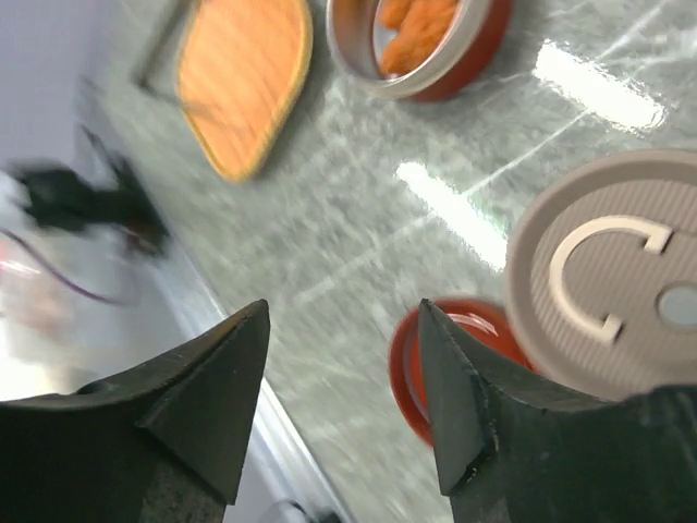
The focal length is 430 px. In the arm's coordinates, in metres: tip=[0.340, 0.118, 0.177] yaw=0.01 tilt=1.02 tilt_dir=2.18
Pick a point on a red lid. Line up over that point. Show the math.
Red lid: at (405, 372)
Going straight down, the gripper lands at: (530, 269)
Offset right in the picture ≈ -0.090 m
Offset up in the picture ≈ -0.086 m
Picture right, in the arm's axes = (cos(yaw), sin(yaw)) = (cos(0.01), sin(0.01)) = (1.000, 0.010)
Picture up, in the arm's axes = (-sin(yaw), cos(yaw)) = (-0.010, 1.000)
Move = offset right × picture right + offset up × picture up = -0.090 × (1.000, 0.010) + (-0.086) × (-0.010, 1.000) = (-0.089, -0.087) m
Target = tip + move = (0.340, 0.118) + (-0.089, -0.087) = (0.251, 0.031) m
Length of the move = √((-0.089)² + (-0.087)²) = 0.124 m
Lined up to begin with (within 0.02 m)? 0.124 ≥ 0.02, so no
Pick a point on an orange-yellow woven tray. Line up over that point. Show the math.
Orange-yellow woven tray: at (242, 82)
Going straight down, the gripper lands at: (530, 269)
Offset right in the picture ≈ -0.300 m
Offset up in the picture ≈ 0.176 m
Picture right, in the arm's axes = (cos(yaw), sin(yaw)) = (cos(0.01), sin(0.01)) = (1.000, 0.010)
Picture up, in the arm's axes = (-sin(yaw), cos(yaw)) = (-0.010, 1.000)
Move = offset right × picture right + offset up × picture up = -0.300 × (1.000, 0.010) + 0.176 × (-0.010, 1.000) = (-0.302, 0.173) m
Target = tip + move = (0.340, 0.118) + (-0.302, 0.173) = (0.038, 0.291) m
Length of the move = √((-0.302)² + 0.173²) = 0.348 m
Lined up to begin with (within 0.02 m)? 0.348 ≥ 0.02, so no
